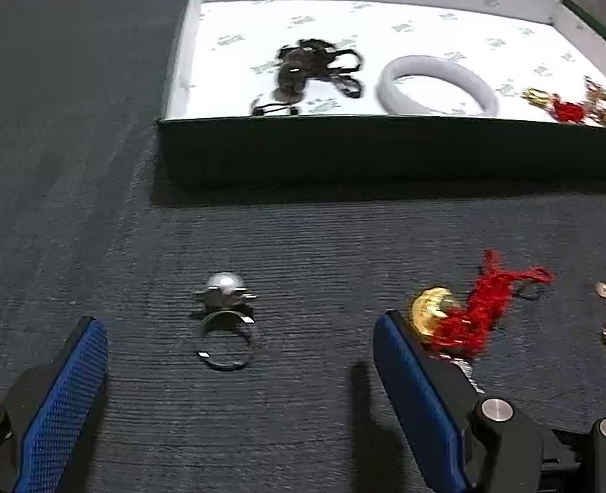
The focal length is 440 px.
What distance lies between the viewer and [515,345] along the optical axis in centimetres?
14.3

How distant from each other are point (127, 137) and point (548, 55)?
0.313m

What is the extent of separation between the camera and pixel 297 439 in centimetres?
12.1

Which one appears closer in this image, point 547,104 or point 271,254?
point 271,254

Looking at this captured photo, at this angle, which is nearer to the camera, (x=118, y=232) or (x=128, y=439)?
(x=128, y=439)

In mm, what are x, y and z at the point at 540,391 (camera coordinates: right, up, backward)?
(84, -52, -133)

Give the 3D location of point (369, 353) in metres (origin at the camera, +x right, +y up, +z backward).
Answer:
(0.022, -0.034, -0.139)

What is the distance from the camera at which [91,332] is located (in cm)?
9.6

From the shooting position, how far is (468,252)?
167mm

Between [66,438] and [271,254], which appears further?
[271,254]

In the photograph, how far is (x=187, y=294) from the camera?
147mm

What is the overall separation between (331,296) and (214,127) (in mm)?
73

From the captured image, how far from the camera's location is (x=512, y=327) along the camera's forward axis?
14.8 cm

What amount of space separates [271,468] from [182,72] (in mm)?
179

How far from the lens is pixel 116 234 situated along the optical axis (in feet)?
0.525

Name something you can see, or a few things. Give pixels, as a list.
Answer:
- silver pearl ring [225,328]

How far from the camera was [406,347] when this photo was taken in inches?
3.96

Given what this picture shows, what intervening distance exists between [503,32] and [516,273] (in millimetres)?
253
